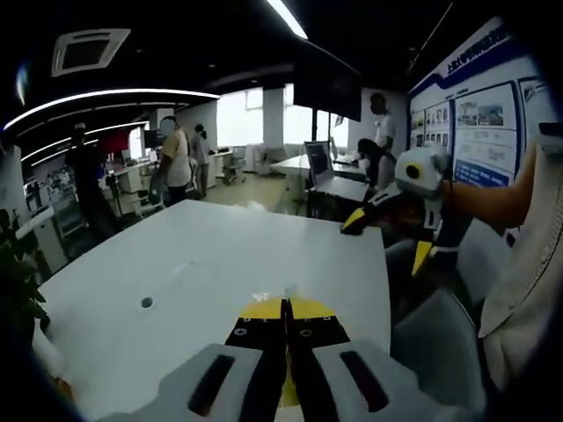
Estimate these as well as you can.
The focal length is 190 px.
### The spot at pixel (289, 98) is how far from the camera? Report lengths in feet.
14.4

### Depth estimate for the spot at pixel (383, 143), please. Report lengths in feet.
5.7

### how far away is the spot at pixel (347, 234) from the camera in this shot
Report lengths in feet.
2.4

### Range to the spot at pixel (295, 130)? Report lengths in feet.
15.3

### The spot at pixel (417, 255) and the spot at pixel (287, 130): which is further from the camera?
spot at pixel (287, 130)

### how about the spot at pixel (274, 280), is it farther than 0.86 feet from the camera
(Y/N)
Y

